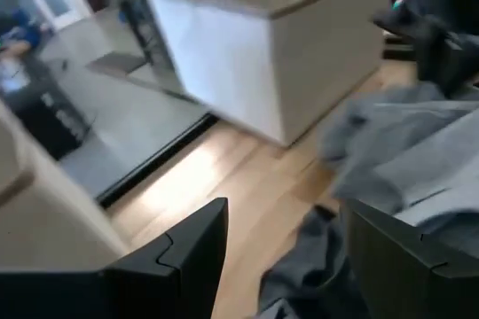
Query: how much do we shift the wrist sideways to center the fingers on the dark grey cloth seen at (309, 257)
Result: Looks like 4 cm to the right.
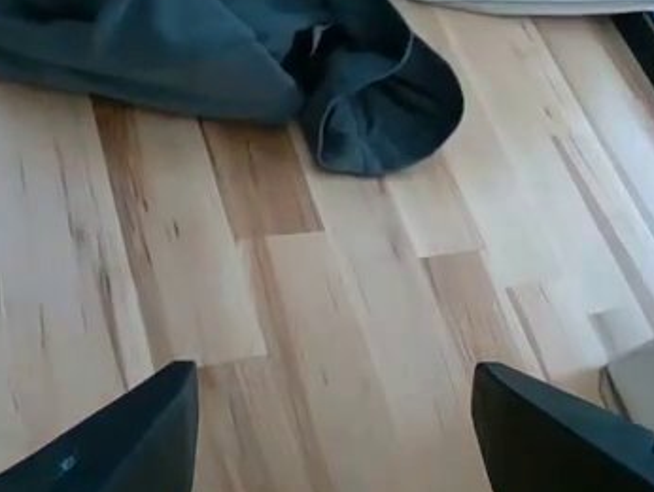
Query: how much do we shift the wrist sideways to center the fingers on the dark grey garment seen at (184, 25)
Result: Looks like 6 cm to the left.
